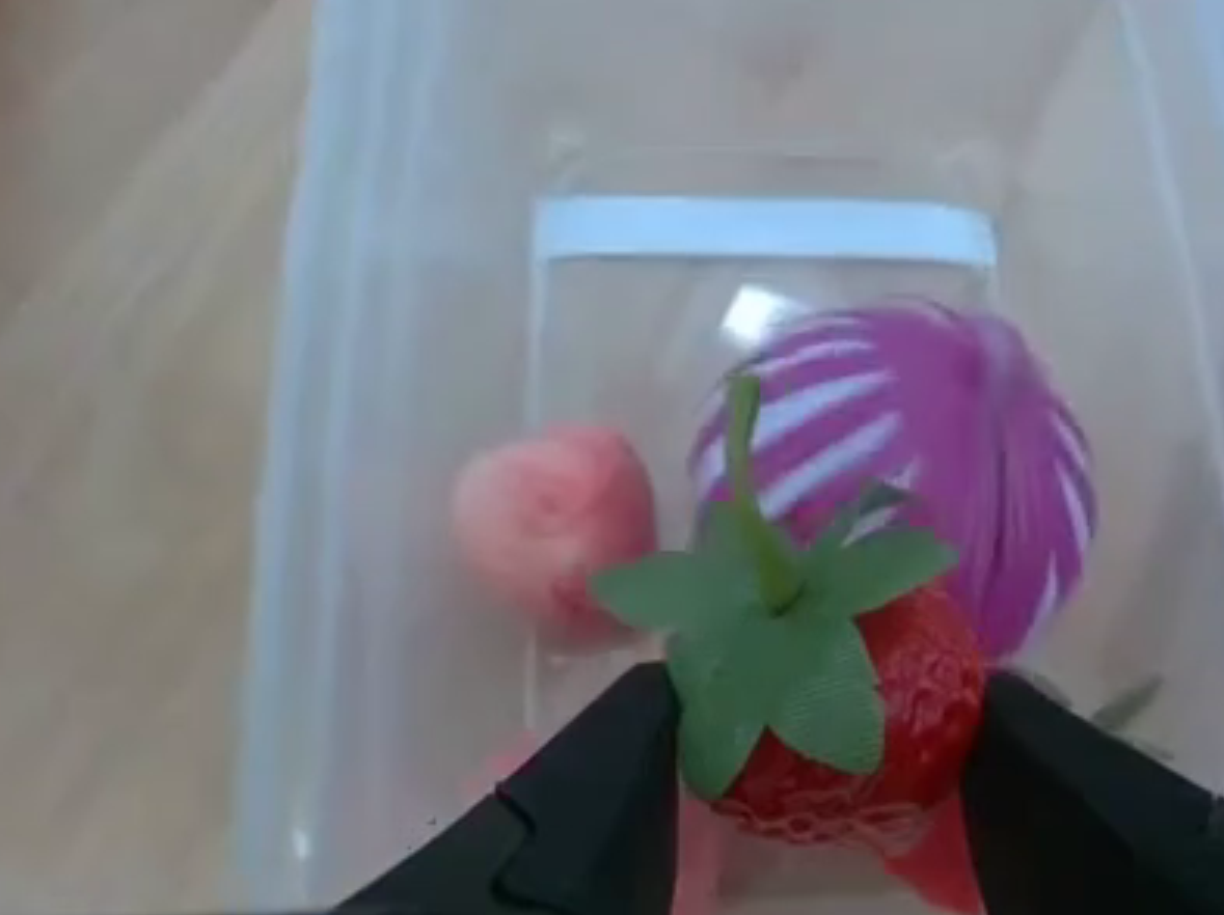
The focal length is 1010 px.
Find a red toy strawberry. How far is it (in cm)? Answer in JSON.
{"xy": [820, 648], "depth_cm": 9.2}
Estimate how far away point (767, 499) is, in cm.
11.3
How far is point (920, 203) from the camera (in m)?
0.185
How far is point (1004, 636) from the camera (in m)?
0.120
